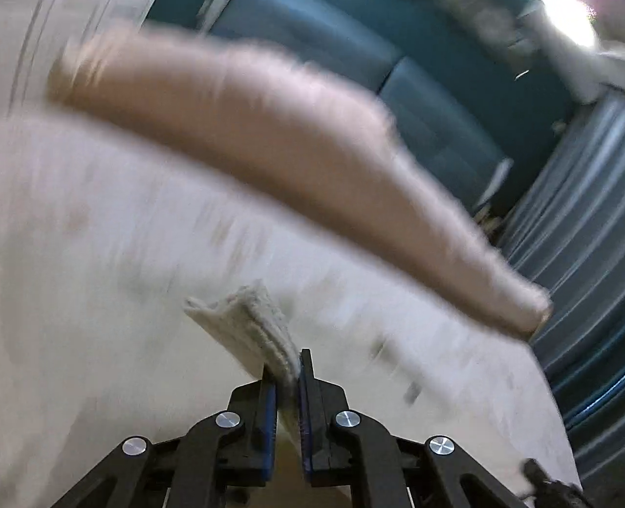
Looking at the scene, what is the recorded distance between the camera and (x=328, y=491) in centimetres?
19.0

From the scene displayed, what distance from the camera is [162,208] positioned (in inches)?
14.08

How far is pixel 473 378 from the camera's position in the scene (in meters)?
0.489

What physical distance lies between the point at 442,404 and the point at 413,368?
0.073 m

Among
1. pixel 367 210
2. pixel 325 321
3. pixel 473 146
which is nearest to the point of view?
pixel 325 321

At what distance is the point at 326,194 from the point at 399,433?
0.423m

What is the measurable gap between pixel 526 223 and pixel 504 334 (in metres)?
1.370

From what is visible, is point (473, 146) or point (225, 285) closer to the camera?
point (225, 285)

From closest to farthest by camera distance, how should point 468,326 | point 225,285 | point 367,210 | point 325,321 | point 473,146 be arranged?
1. point 225,285
2. point 325,321
3. point 367,210
4. point 468,326
5. point 473,146

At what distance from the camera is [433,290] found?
703mm

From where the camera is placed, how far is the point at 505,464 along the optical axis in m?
0.337

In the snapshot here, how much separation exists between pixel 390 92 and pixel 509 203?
1.271 metres

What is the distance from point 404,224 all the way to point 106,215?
535 millimetres

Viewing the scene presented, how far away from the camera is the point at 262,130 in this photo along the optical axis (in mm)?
493

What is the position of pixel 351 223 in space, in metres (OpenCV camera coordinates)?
(0.077, -0.062, 0.597)

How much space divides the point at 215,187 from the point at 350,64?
127.5cm

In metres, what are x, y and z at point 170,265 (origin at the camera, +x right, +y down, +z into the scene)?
(-0.148, 0.010, 0.291)

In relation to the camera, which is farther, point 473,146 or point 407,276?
point 473,146

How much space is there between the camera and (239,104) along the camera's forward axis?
0.473 m

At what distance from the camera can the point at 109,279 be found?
0.758ft

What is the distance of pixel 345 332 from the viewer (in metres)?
0.376

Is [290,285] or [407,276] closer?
[290,285]

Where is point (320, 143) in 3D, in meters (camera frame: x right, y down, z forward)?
(0.016, -0.199, 0.521)
